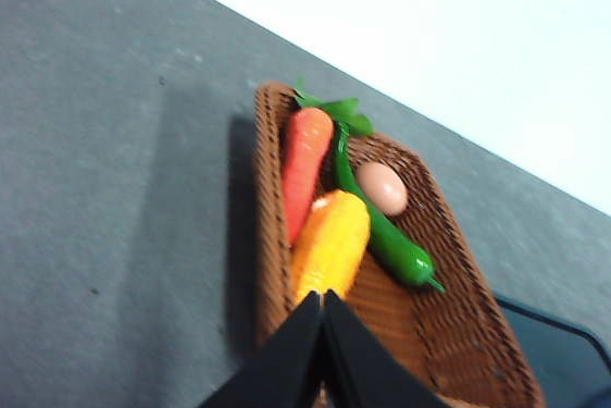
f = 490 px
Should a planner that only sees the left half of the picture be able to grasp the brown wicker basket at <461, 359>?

no

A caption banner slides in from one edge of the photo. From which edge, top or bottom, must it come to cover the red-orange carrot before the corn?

top

